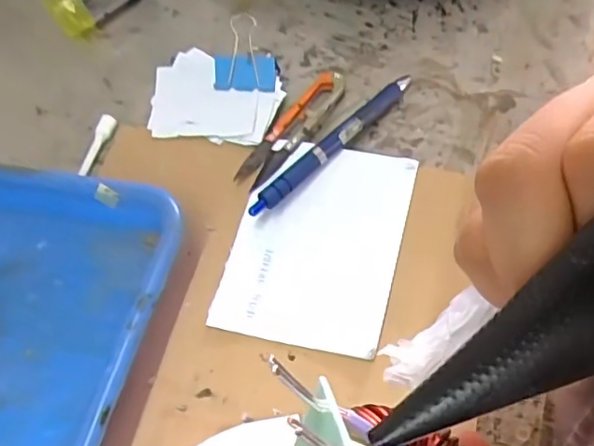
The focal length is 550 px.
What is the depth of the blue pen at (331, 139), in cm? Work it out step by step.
Edge pixels: (248, 214), (410, 79)
Actual span across the line of sight ≈ 13.0 cm
Apparent span = √((410 - 248)² + (214 - 79)²) = 211 px
Depth = focal length × actual span / apparent span = 550 × 13.0 / 211 = 33.9 cm
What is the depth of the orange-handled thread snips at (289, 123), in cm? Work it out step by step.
Edge pixels: (340, 75), (239, 182)
Actual span across the line of sight ≈ 9.4 cm
Apparent span = √((340 - 239)² + (182 - 75)²) = 147 px
Depth = focal length × actual span / apparent span = 550 × 9.4 / 147 = 35.2 cm
